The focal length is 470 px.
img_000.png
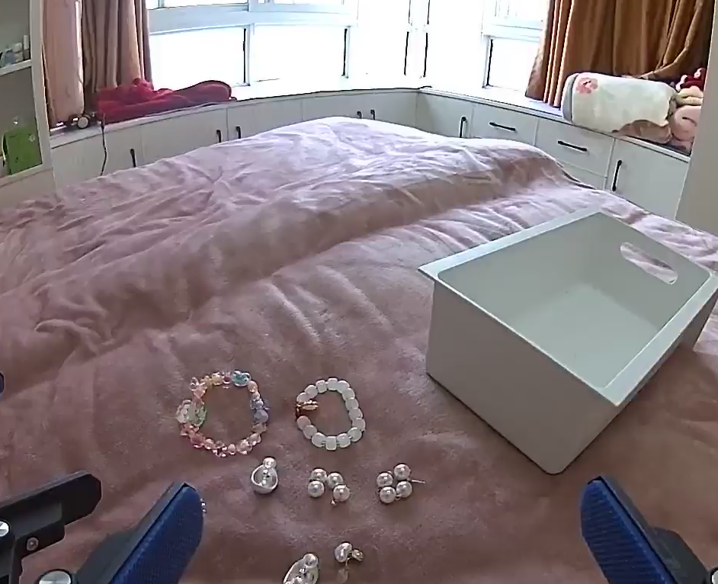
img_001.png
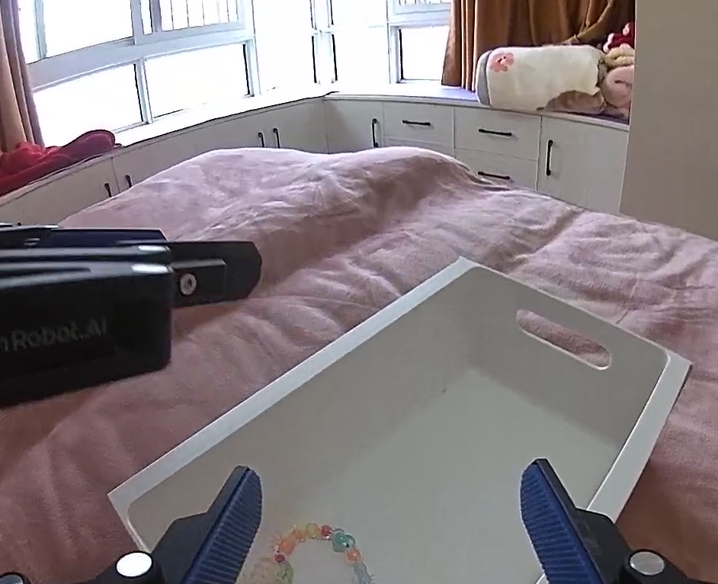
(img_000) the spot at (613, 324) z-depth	47.4 cm
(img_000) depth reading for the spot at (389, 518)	28.8 cm
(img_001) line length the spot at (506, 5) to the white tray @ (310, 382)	209.5 cm
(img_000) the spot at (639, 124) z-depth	145.1 cm
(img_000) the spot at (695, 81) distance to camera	134.0 cm
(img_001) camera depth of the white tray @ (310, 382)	24.9 cm
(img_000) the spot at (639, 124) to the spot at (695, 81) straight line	34.0 cm
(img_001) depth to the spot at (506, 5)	172.5 cm
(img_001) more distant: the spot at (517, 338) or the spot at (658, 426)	The spot at (517, 338)
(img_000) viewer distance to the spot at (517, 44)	234.7 cm
